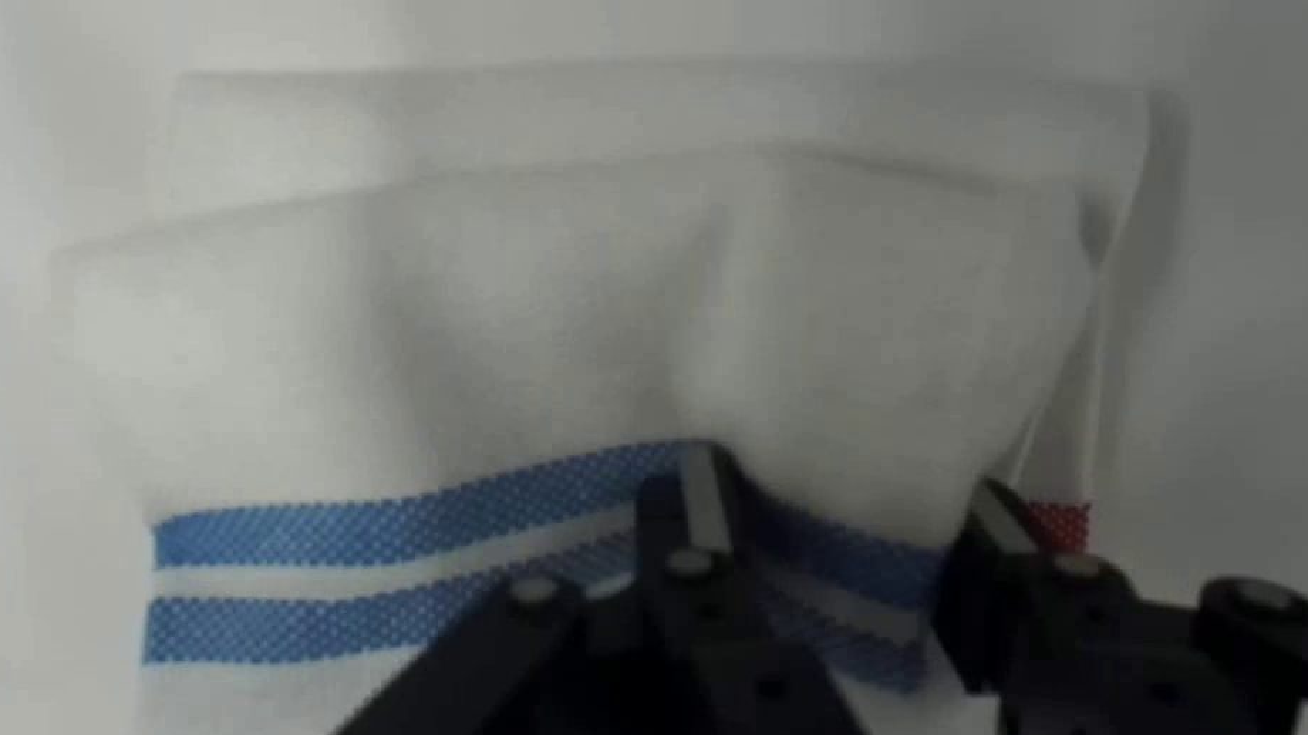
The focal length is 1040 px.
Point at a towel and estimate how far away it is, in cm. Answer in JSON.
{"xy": [401, 350], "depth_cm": 16.7}
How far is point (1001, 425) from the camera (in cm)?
15.9
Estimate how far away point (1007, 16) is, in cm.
16.1
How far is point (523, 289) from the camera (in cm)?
16.5
